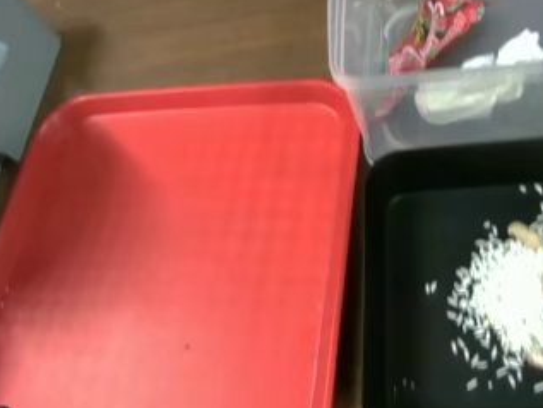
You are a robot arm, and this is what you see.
Guess how far the black tray @ 430,388 is from the lens.
A. 32.4 cm
B. 329.5 cm
C. 152.0 cm
D. 70.2 cm
A
How far is the spot at 35,33 from where the picture was taken?
A. 56.2 cm
B. 95.0 cm
A
Figure out whether the spot at 105,198 or the spot at 300,352 is nearer the camera.
A. the spot at 105,198
B. the spot at 300,352
B
Quick one: depth of the spot at 333,108?
A. 81.8 cm
B. 150.6 cm
C. 44.5 cm
C
Say which is more distant from the camera: the spot at 71,292 or the spot at 189,364.
A. the spot at 71,292
B. the spot at 189,364
A
